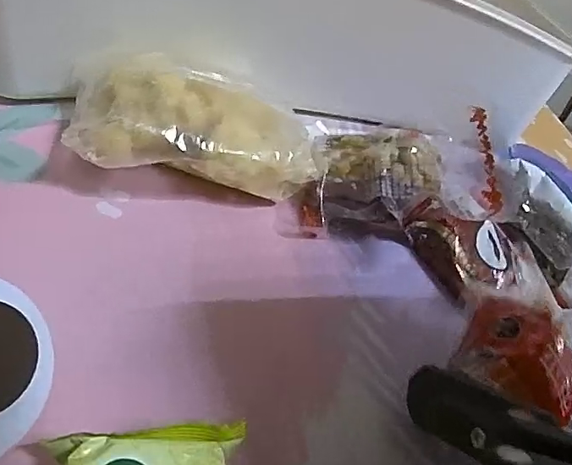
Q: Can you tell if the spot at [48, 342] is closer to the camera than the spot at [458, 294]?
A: yes
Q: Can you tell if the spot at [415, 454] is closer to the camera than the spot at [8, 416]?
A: no
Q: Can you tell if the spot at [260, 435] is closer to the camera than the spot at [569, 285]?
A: yes
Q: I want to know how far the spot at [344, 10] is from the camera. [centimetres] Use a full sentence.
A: The camera sees the spot at [344, 10] at a depth of 21.1cm.
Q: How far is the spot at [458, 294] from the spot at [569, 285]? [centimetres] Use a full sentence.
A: The spot at [458, 294] and the spot at [569, 285] sit about 7.3cm from each other.
